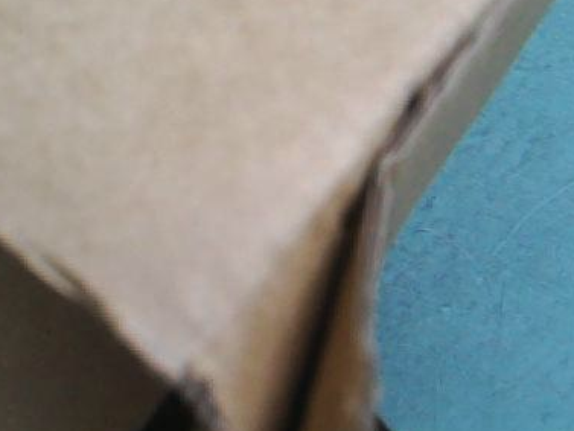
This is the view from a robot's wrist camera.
Q1. distance from camera to point [487, 314]? Measure in mm. Just the number.
A1. 254

Q2. What depth would a depth sensor at the camera report for point [561, 89]? Measure in mm. Just the number.
A2. 286

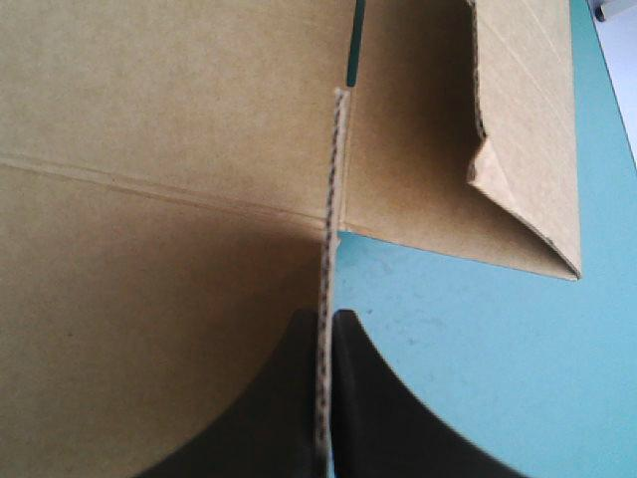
Q3. distance from camera to point [51, 237]? Measure in mm. Just the number.
A3. 202

Q4. What depth would a depth sensor at the camera report for point [351, 280]? Measure in mm. Just the number.
A4. 268

